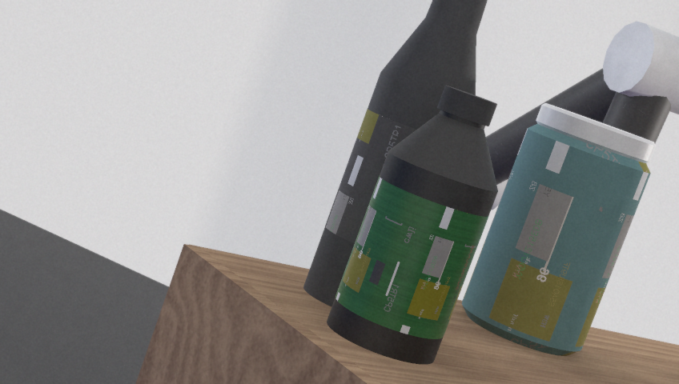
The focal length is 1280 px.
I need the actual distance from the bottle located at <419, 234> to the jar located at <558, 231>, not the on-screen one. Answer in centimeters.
17.8 centimeters

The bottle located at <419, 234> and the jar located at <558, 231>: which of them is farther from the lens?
the jar

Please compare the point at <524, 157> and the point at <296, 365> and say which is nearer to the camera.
the point at <296, 365>

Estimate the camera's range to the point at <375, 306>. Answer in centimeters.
67.7 centimeters

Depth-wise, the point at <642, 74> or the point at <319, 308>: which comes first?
the point at <319, 308>

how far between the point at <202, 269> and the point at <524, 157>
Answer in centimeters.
23.2 centimeters

